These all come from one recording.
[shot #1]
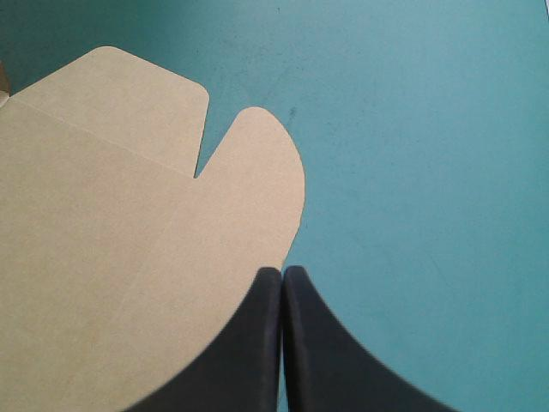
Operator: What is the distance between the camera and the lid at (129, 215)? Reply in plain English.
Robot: Approximately 34.8 cm.
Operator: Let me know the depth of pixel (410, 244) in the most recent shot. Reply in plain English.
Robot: That's 38.1 cm.
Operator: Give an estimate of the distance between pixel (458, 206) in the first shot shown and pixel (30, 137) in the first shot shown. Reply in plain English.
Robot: 39.1 cm
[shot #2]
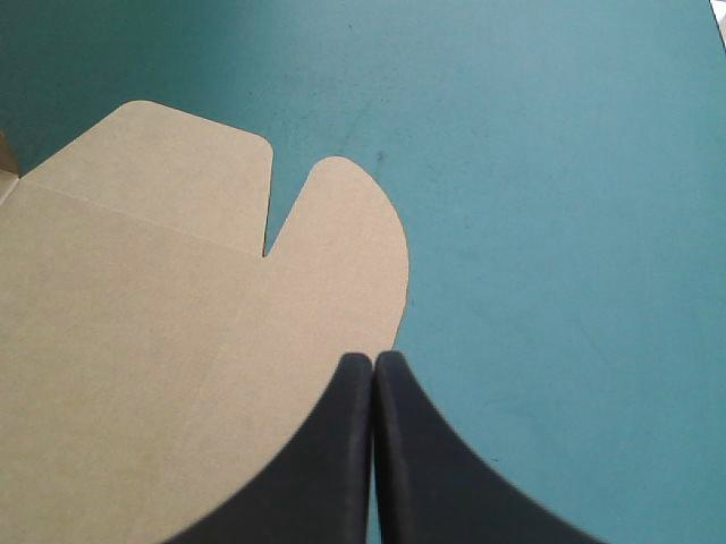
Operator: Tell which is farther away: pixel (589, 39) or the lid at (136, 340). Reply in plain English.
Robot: The more distant is pixel (589, 39).
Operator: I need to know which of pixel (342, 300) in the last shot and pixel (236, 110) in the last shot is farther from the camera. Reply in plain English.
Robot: I think pixel (236, 110) in the last shot.
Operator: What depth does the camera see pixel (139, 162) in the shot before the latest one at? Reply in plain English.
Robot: 37.2 cm from the camera.
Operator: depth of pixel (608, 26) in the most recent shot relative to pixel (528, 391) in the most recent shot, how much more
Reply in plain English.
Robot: Roughly 18.0 cm farther from the camera.
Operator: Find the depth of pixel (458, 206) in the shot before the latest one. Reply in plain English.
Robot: It's 40.8 cm away.
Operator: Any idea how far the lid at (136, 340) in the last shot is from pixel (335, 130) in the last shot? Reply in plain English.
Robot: Approximately 21.2 cm.
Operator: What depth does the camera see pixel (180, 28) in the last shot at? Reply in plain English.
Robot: 47.6 cm or so.
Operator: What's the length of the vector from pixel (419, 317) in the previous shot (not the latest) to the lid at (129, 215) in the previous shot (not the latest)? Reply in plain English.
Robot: It's about 25.3 cm.
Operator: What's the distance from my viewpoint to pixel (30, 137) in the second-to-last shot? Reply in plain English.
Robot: It's about 36.5 cm away.
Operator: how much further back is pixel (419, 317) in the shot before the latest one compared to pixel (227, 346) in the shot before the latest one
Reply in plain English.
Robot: I'd say 27.2 cm.
